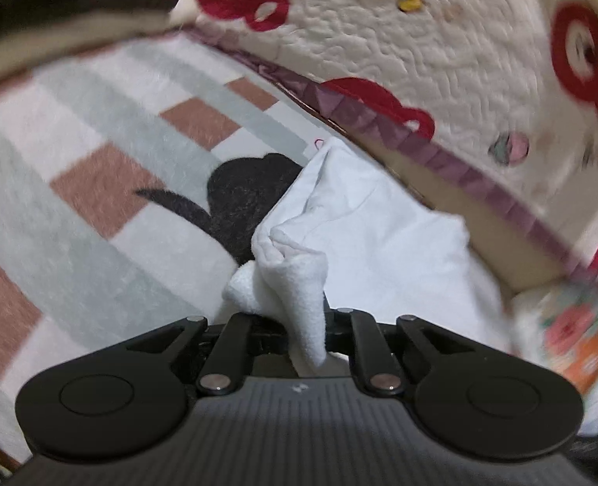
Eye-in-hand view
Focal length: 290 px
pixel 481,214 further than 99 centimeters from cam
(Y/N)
N
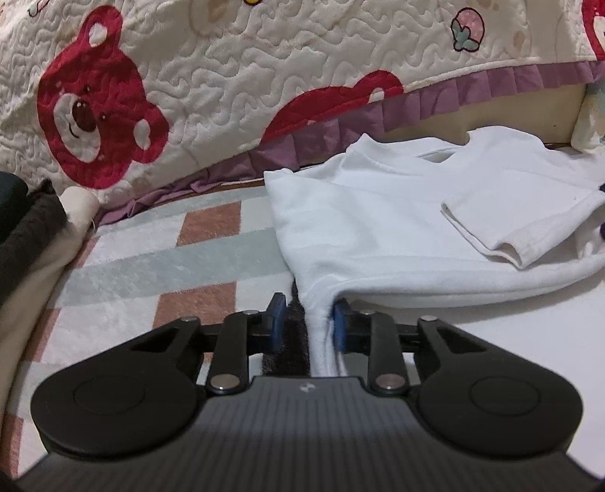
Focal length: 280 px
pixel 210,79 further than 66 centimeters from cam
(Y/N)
N
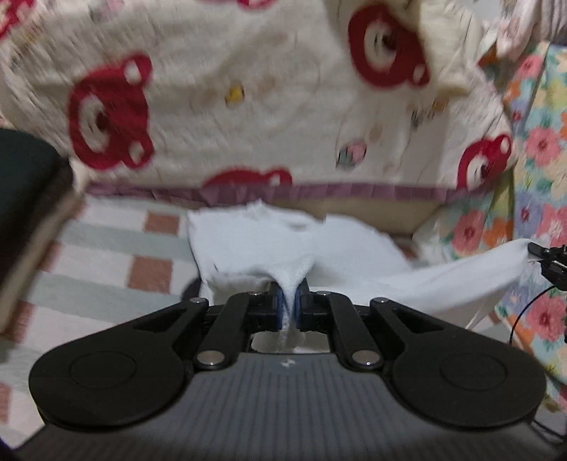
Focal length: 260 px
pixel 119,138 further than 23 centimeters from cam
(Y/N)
Y
